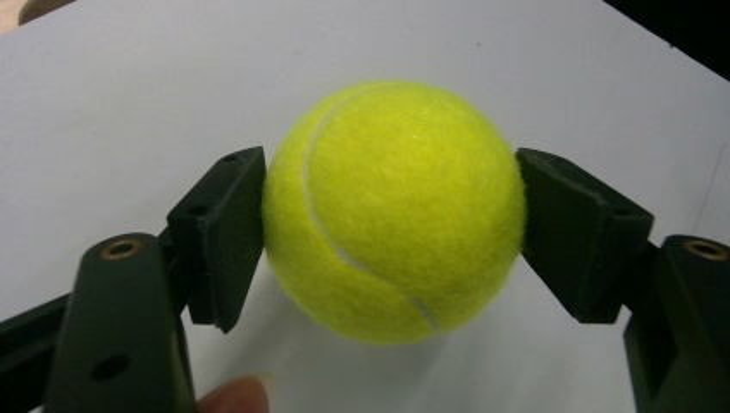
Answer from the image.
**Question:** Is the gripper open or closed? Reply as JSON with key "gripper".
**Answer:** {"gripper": "closed on an object"}

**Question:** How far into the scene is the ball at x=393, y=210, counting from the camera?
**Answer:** 8.4 centimetres

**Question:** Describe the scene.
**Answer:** A fuzzy yellow-green tennis ball with a pale curved seam sits between two black gripper jaws. Behind it is a plain whitish-grey surface, with dark and tan areas at the upper corners. A fingertip is visible at the bottom edge.

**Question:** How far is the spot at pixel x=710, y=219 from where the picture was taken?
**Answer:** 19.6 centimetres

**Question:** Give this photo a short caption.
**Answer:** Tennis ball between black gripper jaws

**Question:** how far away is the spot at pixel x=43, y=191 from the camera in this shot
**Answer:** 13.5 centimetres

